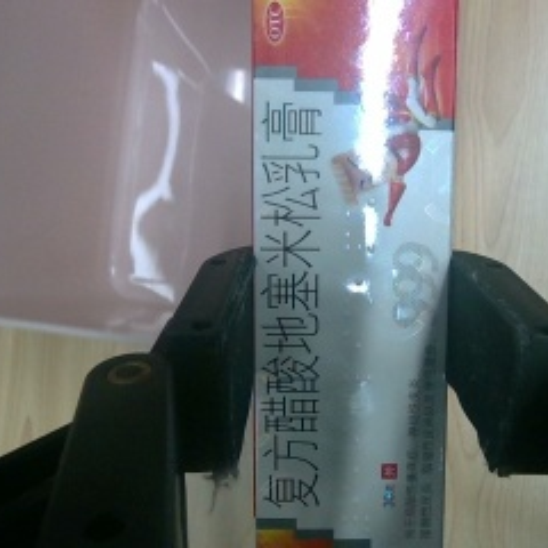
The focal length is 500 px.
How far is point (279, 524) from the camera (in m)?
0.091
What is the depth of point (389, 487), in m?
0.089
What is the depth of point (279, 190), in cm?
8.5
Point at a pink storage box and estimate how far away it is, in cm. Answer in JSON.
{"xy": [51, 172], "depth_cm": 25.9}
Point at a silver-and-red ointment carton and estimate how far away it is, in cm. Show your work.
Pixel: (352, 275)
Opposite edges: (253, 272), (447, 275)
Apparent size = √((447 - 253)² + (275 - 272)²) = 194 px
Actual size ≈ 3.4 cm
Distance from the camera = focal length × actual size / apparent size = 500 × 3.4 / 194 = 8.8 cm
